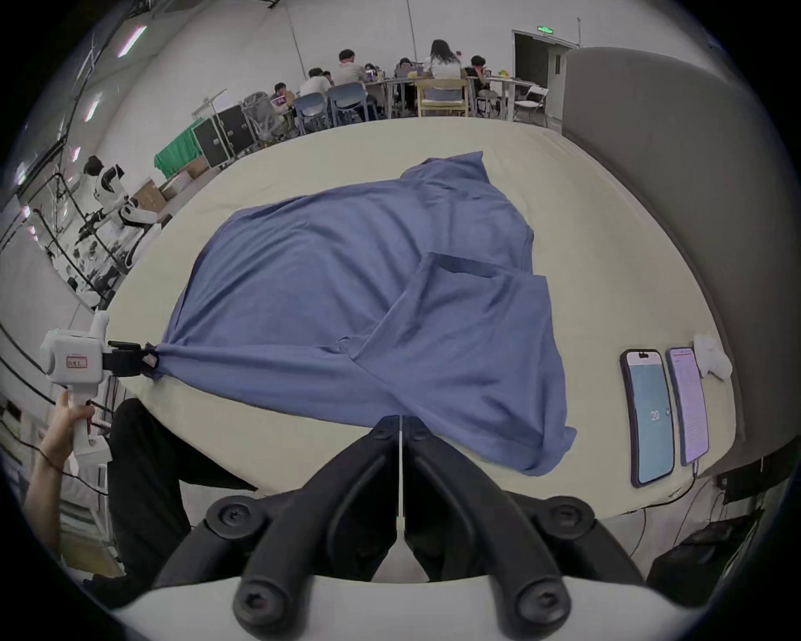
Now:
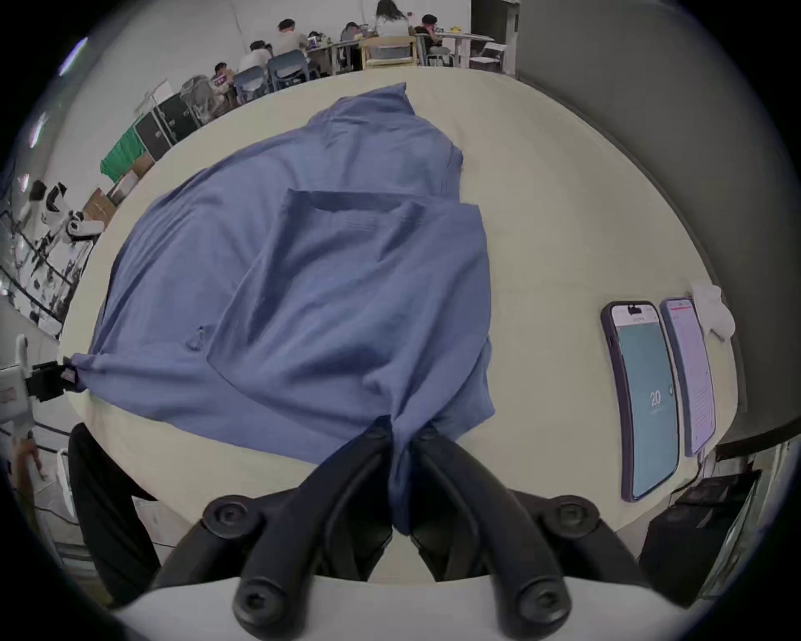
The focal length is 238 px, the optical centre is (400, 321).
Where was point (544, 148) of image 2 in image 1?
[589, 222]
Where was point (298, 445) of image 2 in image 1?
[439, 427]
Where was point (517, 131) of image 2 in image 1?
[569, 204]
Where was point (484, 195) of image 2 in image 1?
[548, 267]
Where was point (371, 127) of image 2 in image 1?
[459, 193]
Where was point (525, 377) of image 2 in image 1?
[571, 393]
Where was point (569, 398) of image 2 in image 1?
[596, 410]
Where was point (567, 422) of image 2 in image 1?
[595, 426]
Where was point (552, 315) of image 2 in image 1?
[588, 356]
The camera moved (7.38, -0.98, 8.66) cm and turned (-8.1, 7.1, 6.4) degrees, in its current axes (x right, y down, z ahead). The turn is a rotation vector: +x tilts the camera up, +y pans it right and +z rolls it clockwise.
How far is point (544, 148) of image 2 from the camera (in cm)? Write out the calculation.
Match in image 1: (589, 222)
Lens distortion: too large to triangulate
Depth: about 25.8 cm
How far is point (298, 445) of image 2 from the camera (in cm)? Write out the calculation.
Match in image 1: (439, 427)
Lens distortion: too large to triangulate
Depth: about 11.4 cm
